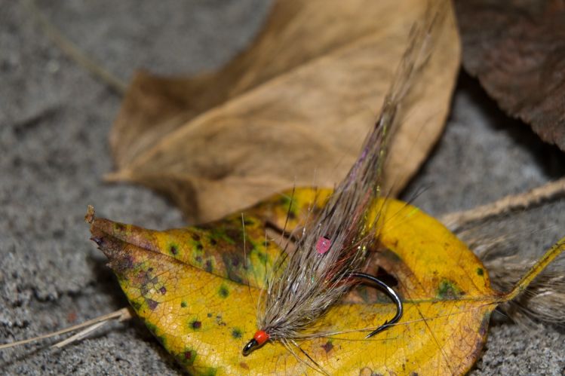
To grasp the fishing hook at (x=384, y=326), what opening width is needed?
Approx. 1.1 centimetres
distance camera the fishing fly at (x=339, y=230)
Approx. 18.2 centimetres
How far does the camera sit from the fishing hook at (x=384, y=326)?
Approx. 17.0 centimetres
